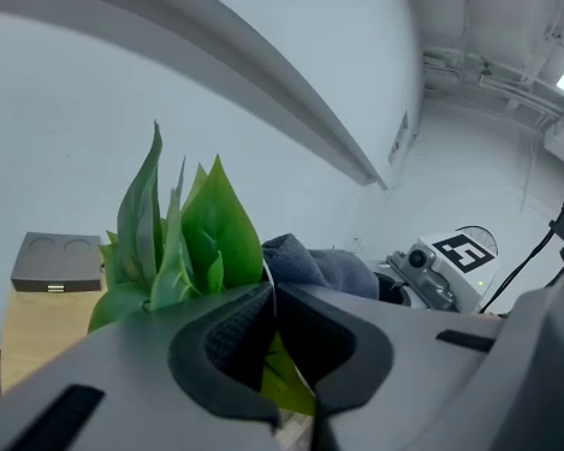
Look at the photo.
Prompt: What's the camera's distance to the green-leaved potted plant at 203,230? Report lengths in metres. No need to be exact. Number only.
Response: 0.11

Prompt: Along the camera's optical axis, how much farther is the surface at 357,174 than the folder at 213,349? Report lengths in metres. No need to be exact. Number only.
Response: Not visible

